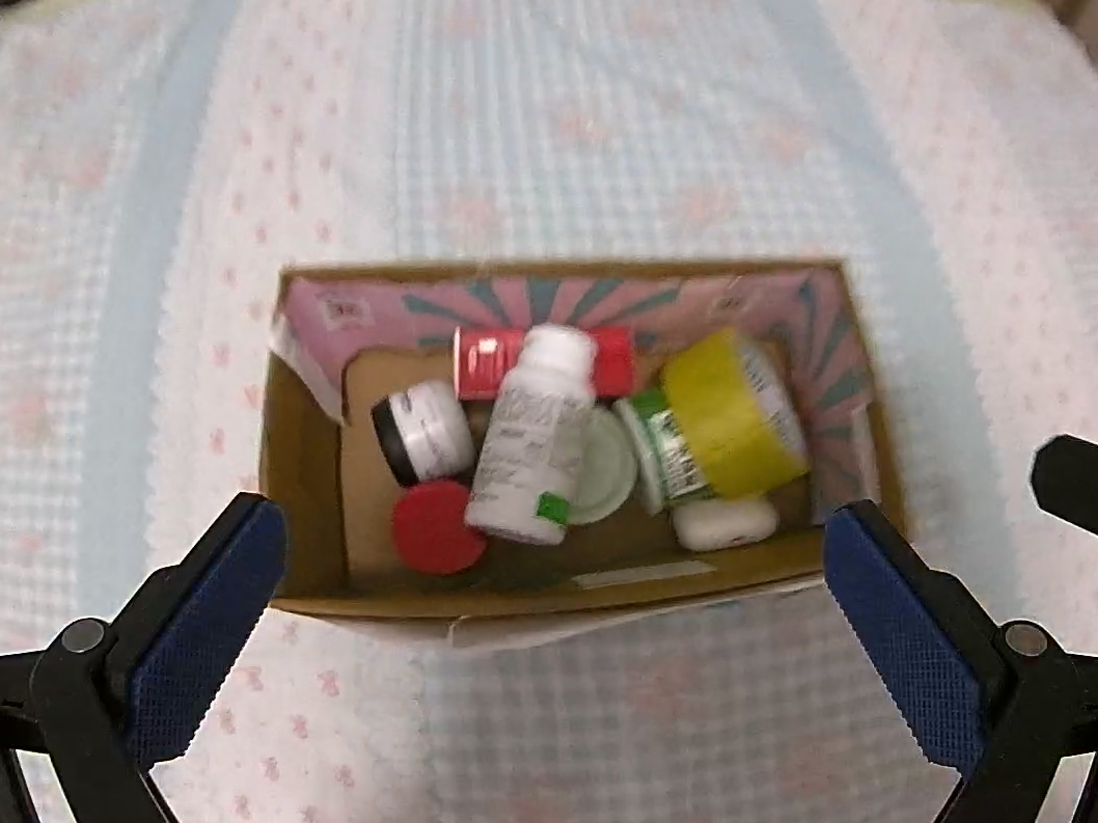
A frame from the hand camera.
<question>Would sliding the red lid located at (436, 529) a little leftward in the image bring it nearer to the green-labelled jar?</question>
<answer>No.</answer>
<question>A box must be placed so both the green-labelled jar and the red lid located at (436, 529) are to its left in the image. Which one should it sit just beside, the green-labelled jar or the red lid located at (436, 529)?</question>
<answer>The green-labelled jar.</answer>
